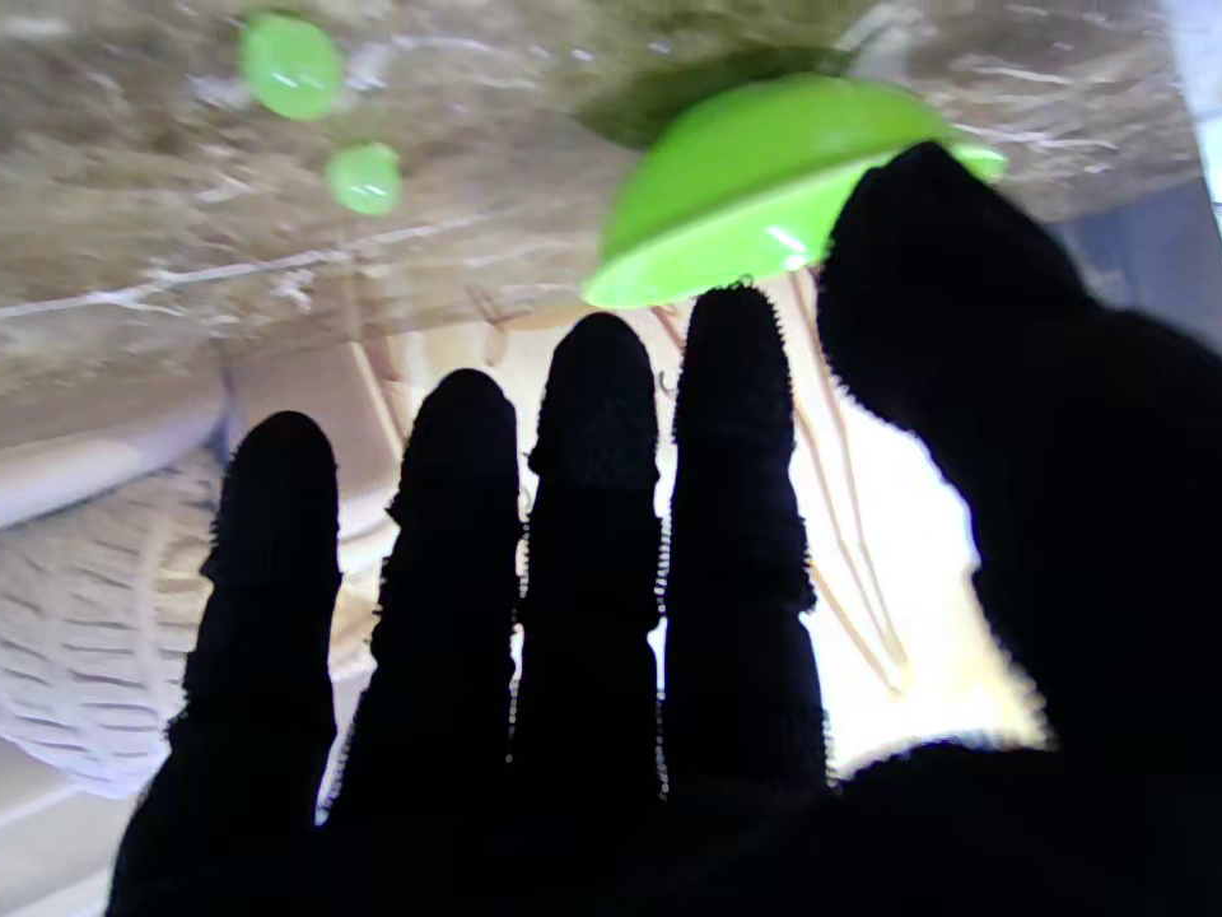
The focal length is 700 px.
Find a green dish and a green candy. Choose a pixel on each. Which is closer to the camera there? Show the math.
Green dish: pixel (730, 201), depth ~ 20.4 cm
Green candy: pixel (288, 49), depth ~ 15.2 cm
Depths: 15.2 < 20.4
Closer to the camera: green candy
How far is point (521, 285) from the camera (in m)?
0.414
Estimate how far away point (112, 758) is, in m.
0.365
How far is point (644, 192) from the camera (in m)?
0.232
